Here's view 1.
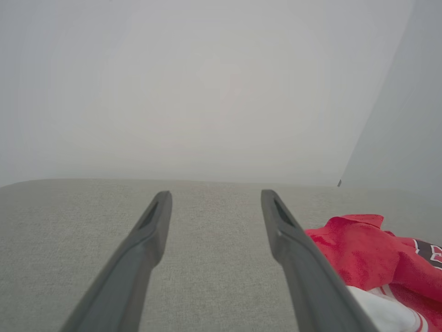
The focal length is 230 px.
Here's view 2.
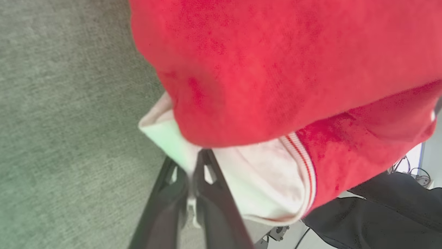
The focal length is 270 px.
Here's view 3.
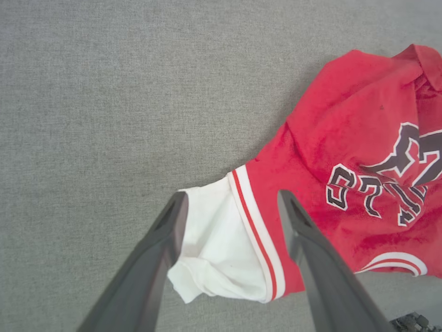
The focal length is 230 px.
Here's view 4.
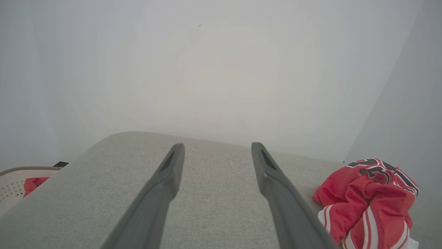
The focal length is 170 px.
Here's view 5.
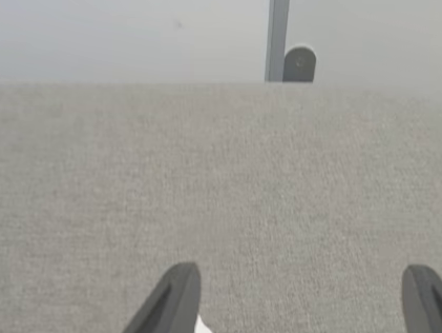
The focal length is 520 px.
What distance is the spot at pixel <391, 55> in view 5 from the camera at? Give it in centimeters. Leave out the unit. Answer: 70.5
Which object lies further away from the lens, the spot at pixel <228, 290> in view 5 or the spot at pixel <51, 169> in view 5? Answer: spot at pixel <51, 169> in view 5
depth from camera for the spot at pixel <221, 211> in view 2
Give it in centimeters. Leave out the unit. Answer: 7.1
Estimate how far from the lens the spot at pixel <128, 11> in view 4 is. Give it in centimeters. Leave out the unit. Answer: 55.3
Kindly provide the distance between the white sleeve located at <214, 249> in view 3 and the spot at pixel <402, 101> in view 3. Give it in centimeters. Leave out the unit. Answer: 22.0
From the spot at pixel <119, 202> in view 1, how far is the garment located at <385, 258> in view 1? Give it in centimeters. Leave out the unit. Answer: 40.9
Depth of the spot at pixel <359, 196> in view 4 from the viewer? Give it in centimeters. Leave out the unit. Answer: 25.2
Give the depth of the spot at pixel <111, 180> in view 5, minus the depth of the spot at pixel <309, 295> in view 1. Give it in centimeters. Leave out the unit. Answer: 27.0
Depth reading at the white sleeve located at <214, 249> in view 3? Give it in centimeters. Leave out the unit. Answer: 18.6
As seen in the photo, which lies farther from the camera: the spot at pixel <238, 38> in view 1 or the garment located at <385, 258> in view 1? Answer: spot at pixel <238, 38> in view 1
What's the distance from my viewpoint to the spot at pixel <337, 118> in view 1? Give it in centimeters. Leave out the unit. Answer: 72.4
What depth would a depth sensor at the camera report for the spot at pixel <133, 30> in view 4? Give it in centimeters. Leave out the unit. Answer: 57.7
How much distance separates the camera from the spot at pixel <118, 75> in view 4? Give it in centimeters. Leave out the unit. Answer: 63.7
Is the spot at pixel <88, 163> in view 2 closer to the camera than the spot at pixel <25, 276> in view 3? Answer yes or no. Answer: yes
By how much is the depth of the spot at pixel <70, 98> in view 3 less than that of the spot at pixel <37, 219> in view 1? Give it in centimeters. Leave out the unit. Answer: 13.9
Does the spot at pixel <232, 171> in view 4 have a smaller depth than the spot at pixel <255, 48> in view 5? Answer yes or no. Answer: yes
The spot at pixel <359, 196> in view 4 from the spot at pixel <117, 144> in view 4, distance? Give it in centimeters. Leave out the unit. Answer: 54.5
